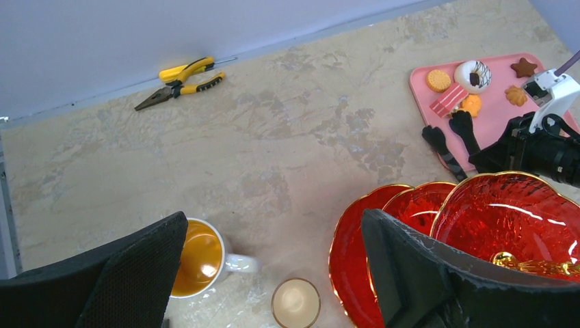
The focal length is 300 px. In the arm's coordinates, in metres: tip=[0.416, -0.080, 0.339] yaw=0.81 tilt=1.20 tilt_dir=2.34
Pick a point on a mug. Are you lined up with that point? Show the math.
Mug: at (208, 259)
Going straight down, the gripper lands at: (268, 258)
Offset right in the image ~ -0.089 m
Offset up in the image ~ -0.002 m
Image right, in the arm's axes = (cos(yaw), sin(yaw)) = (cos(0.81), sin(0.81)) = (0.689, 0.724)
Image up, in the arm's axes = (-sin(yaw), cos(yaw)) = (-0.724, 0.689)
Move = offset right * image right + offset up * image up = -0.089 * (0.689, 0.724) + (-0.002) * (-0.724, 0.689) = (-0.060, -0.066) m
Target = tip + move = (0.416, -0.080) + (-0.060, -0.066) = (0.356, -0.146) m
Length of the move = sqrt((-0.060)**2 + (-0.066)**2) = 0.089 m
Lined up (within 0.02 m)? 0.089 >= 0.02, so no
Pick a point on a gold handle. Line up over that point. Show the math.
Gold handle: at (544, 268)
Going straight down, the gripper lands at: (268, 258)
Offset right in the image ~ 0.201 m
Offset up in the image ~ -0.023 m
Image right, in the arm's axes = (cos(yaw), sin(yaw)) = (cos(0.81), sin(0.81)) = (0.689, 0.724)
Image up, in the arm's axes = (-sin(yaw), cos(yaw)) = (-0.724, 0.689)
Move = offset right * image right + offset up * image up = 0.201 * (0.689, 0.724) + (-0.023) * (-0.724, 0.689) = (0.155, 0.130) m
Target = tip + move = (0.416, -0.080) + (0.155, 0.130) = (0.571, 0.050) m
Length of the move = sqrt(0.155**2 + 0.130**2) = 0.202 m
Lined up before the move (within 0.02 m)? 0.202 >= 0.02, so no
